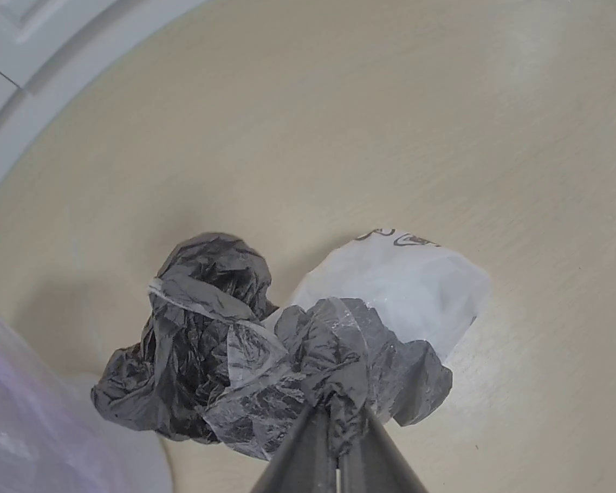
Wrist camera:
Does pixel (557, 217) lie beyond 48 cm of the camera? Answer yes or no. no
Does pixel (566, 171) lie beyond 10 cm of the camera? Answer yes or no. yes
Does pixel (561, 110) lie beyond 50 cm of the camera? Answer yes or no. no
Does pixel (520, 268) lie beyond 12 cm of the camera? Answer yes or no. yes
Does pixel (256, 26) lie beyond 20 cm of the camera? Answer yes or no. yes
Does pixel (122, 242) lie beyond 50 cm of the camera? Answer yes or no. no
